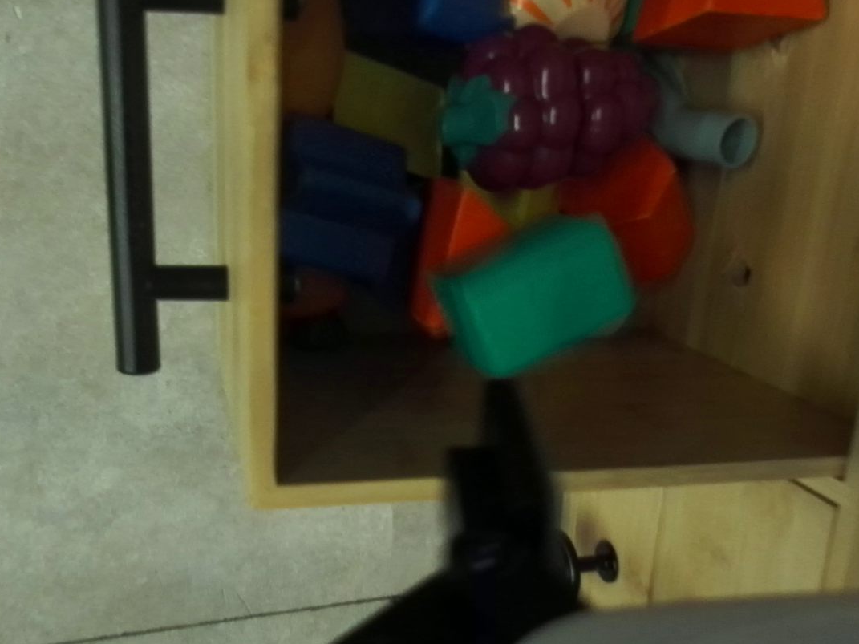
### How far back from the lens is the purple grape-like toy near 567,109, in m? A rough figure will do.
0.26 m

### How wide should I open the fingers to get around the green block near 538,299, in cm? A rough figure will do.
4 cm

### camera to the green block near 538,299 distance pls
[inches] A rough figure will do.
10 in

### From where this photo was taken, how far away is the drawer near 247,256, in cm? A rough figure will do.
18 cm

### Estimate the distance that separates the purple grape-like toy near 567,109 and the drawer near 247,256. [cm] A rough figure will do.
13 cm

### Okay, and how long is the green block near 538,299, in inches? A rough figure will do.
2 in

